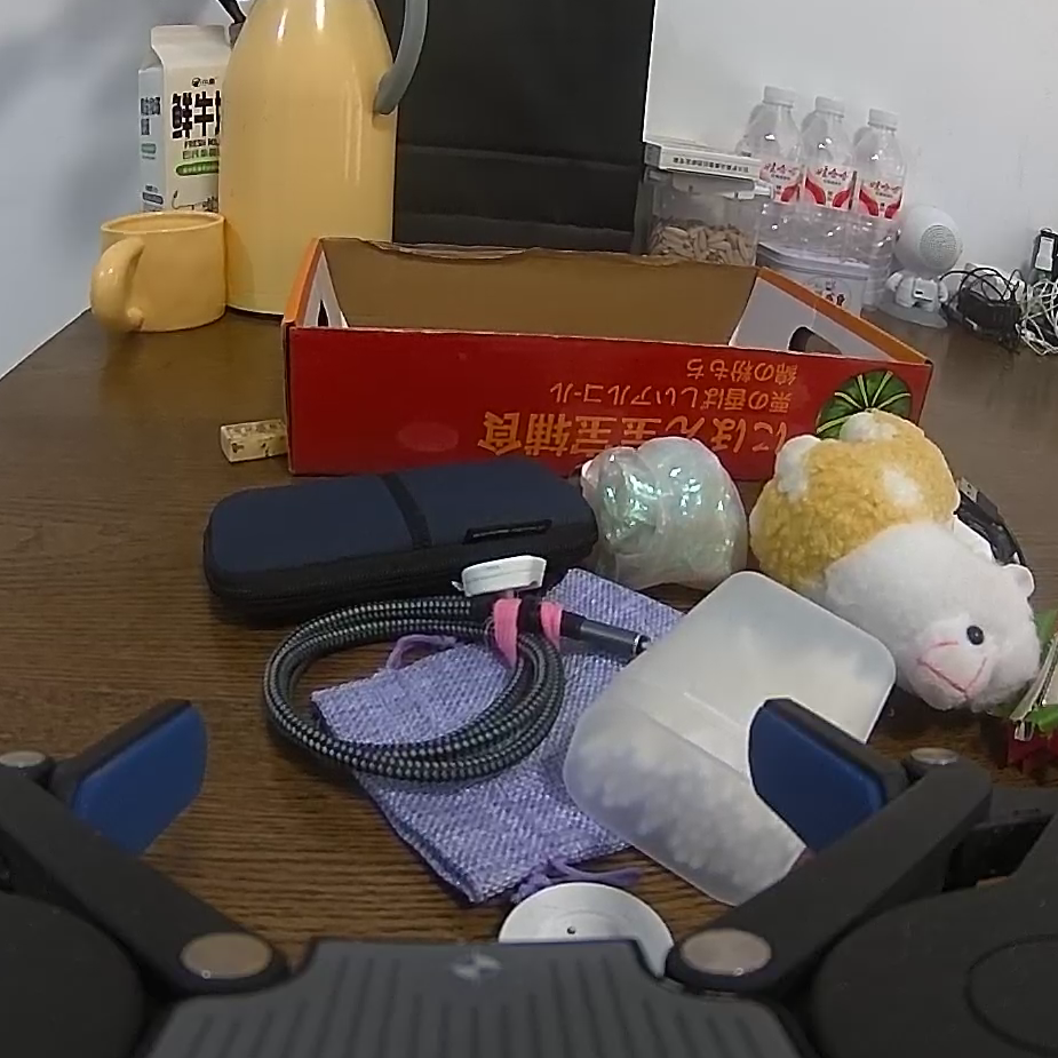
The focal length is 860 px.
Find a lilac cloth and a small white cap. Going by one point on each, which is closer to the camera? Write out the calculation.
Lilac cloth: pixel (482, 834), depth ≈ 20.0 cm
Small white cap: pixel (500, 577), depth ≈ 27.5 cm
Compare the depths: 20.0 < 27.5
Closer: lilac cloth
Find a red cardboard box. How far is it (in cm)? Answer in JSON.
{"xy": [418, 354], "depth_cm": 36.5}
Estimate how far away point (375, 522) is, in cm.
29.4
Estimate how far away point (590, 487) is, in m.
0.336
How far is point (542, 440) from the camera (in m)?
0.394
